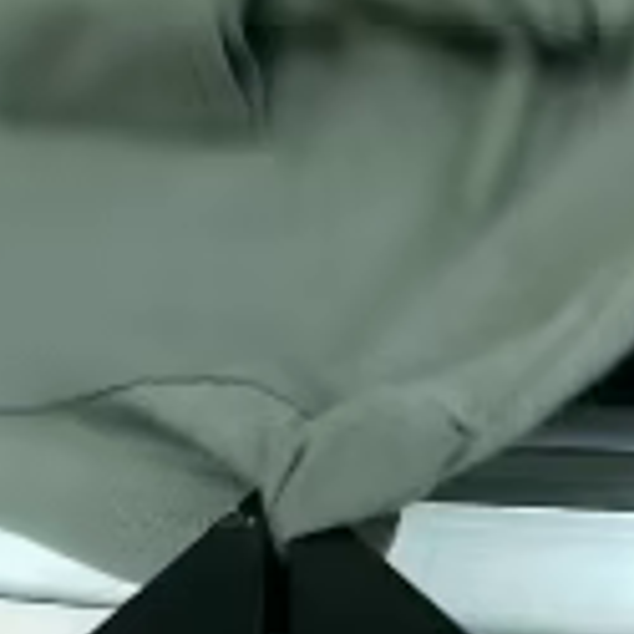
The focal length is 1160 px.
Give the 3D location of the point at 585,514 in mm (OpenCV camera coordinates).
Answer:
(76, 56, 331)

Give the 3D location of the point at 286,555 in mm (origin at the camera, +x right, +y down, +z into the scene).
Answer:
(-5, 35, 172)

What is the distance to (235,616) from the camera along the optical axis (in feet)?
0.469

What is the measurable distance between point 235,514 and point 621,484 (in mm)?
176

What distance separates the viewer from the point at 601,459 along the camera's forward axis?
0.330 meters

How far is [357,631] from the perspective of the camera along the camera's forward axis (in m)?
0.139

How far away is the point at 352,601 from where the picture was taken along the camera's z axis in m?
0.147

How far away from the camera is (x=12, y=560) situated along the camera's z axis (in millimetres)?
405

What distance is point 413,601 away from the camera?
0.148 meters

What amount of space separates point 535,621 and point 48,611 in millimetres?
169

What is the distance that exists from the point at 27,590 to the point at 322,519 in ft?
0.828

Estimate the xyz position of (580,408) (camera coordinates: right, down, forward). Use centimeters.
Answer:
(7.5, 2.6, 33.3)

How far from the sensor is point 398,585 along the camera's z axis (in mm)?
153

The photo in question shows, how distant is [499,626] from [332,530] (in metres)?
0.185

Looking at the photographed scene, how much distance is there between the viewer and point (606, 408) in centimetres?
33.0

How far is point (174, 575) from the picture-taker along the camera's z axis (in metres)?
0.155
